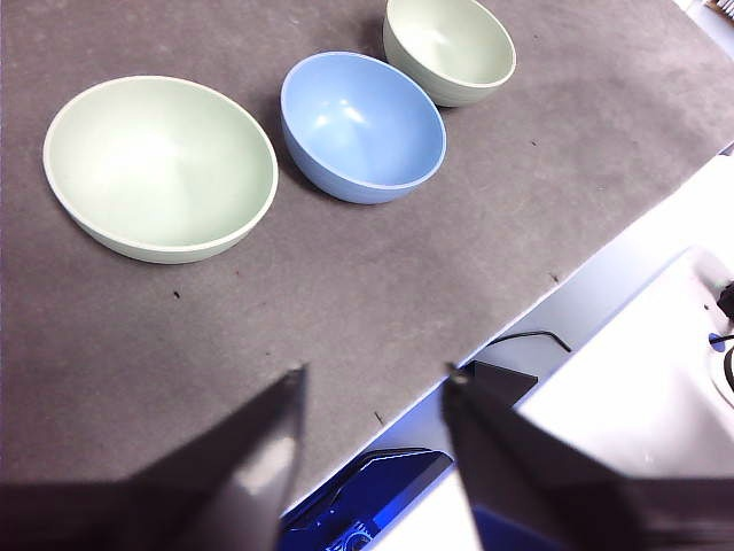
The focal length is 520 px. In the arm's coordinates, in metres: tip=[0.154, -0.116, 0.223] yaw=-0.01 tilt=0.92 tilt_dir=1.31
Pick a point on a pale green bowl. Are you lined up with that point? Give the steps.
Pale green bowl: at (158, 165)
Going straight down, the gripper lands at: (261, 507)
Gap right in the image ≈ -0.100 m
Gap up in the image ≈ 0.223 m
Image right, in the arm's axes = (cos(yaw), sin(yaw)) = (cos(-0.01), sin(-0.01)) = (1.000, -0.010)
Image up, in the arm's axes = (-sin(yaw), cos(yaw)) = (0.010, 1.000)
Move = gap right × image right + gap up × image up = -0.100 × (1.000, -0.010) + 0.223 × (0.010, 1.000) = (-0.098, 0.224) m
Goal = tip + move = (0.154, -0.116) + (-0.098, 0.224) = (0.056, 0.108) m
Length of the move = √((-0.098)² + 0.224²) = 0.244 m
Lined up (within 0.02 m)? 0.244 ≥ 0.02, so no
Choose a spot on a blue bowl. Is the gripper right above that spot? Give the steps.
Blue bowl: at (365, 134)
Going straight down, the gripper lands at: (261, 507)
Gap right in the image ≈ 0.058 m
Gap up in the image ≈ 0.310 m
Image right, in the arm's axes = (cos(yaw), sin(yaw)) = (cos(-0.01), sin(-0.01)) = (1.000, -0.010)
Image up, in the arm's axes = (-sin(yaw), cos(yaw)) = (0.010, 1.000)
Move = gap right × image right + gap up × image up = 0.058 × (1.000, -0.010) + 0.310 × (0.010, 1.000) = (0.061, 0.309) m
Goal = tip + move = (0.154, -0.116) + (0.061, 0.309) = (0.215, 0.193) m
Length of the move = √(0.061² + 0.309²) = 0.315 m
Lined up (within 0.02 m)? 0.315 ≥ 0.02, so no
